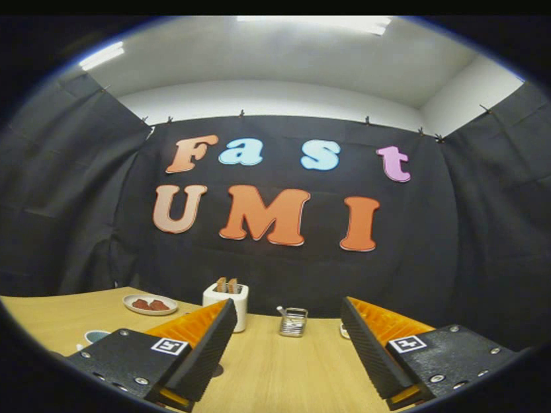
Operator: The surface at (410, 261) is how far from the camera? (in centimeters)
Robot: Around 86.6 cm.
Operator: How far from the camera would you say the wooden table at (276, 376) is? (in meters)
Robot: About 0.335 m.
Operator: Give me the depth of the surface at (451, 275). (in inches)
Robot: The depth is 31.9 in.
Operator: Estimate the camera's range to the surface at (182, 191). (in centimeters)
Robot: It's about 106.2 cm away.
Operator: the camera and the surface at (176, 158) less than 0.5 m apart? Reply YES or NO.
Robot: NO
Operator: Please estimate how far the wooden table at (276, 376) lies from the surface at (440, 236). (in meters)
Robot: It's about 1.061 m.
